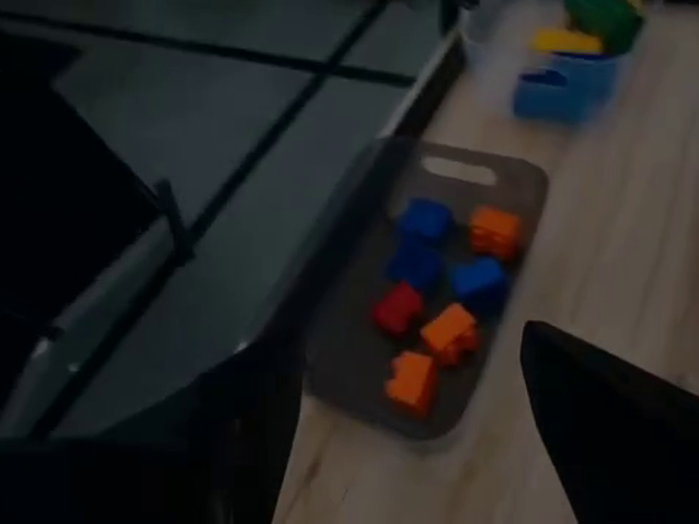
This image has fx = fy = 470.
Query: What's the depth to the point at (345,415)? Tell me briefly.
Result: Roughly 33.2 centimeters.
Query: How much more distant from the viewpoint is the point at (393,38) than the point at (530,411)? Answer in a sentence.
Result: The point at (393,38) is 171.4 centimeters farther back.
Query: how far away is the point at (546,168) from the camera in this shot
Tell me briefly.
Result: Estimated at 39.9 centimeters.
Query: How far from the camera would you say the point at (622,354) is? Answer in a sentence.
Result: It's roughly 30.2 centimeters from the lens.
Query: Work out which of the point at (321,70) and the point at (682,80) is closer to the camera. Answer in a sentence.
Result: That's the point at (682,80).
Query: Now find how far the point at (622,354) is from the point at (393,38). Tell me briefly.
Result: Estimated: 199.3 centimeters.
